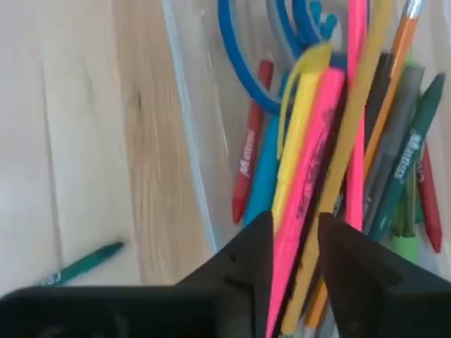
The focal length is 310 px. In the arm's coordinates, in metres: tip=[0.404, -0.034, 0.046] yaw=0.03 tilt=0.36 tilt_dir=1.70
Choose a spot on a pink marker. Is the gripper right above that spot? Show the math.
Pink marker: at (306, 178)
Going straight down, the gripper lands at: (293, 213)
Error right in the picture ~ 0.005 m
Error up in the picture ~ 0.016 m
Picture right, in the arm's axes = (cos(yaw), sin(yaw)) = (cos(0.03), sin(0.03)) = (1.000, 0.030)
Picture up, in the arm's axes = (-sin(yaw), cos(yaw)) = (-0.030, 1.000)
Move = error right * picture right + error up * picture up = 0.005 * (1.000, 0.030) + 0.016 * (-0.030, 1.000) = (0.005, 0.016) m
Goal = tip + move = (0.404, -0.034) + (0.005, 0.016) = (0.409, -0.018) m
Distance to move = sqrt(0.005**2 + 0.016**2) = 0.017 m
Lined up (within 0.02 m)? 0.017 < 0.02, so yes
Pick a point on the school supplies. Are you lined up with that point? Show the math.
School supplies: at (369, 141)
Going straight down, the gripper lands at: (293, 213)
Error right in the picture ~ 0.034 m
Error up in the picture ~ 0.033 m
Picture right, in the arm's axes = (cos(yaw), sin(yaw)) = (cos(0.03), sin(0.03)) = (1.000, 0.030)
Picture up, in the arm's axes = (-sin(yaw), cos(yaw)) = (-0.030, 1.000)
Move = error right * picture right + error up * picture up = 0.034 * (1.000, 0.030) + 0.033 * (-0.030, 1.000) = (0.033, 0.034) m
Goal = tip + move = (0.404, -0.034) + (0.033, 0.034) = (0.437, 0.000) m
Distance to move = sqrt(0.033**2 + 0.034**2) = 0.047 m
Lined up (within 0.02 m)? 0.047 >= 0.02, so no
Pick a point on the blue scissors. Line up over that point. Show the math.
Blue scissors: at (279, 36)
Going straight down, the gripper lands at: (293, 213)
Error right in the picture ~ -0.006 m
Error up in the picture ~ 0.084 m
Picture right, in the arm's axes = (cos(yaw), sin(yaw)) = (cos(0.03), sin(0.03)) = (1.000, 0.030)
Picture up, in the arm's axes = (-sin(yaw), cos(yaw)) = (-0.030, 1.000)
Move = error right * picture right + error up * picture up = -0.006 * (1.000, 0.030) + 0.084 * (-0.030, 1.000) = (-0.009, 0.084) m
Goal = tip + move = (0.404, -0.034) + (-0.009, 0.084) = (0.395, 0.050) m
Distance to move = sqrt((-0.009)**2 + 0.084**2) = 0.084 m
Lined up to begin with (within 0.02 m)? 0.084 >= 0.02, so no
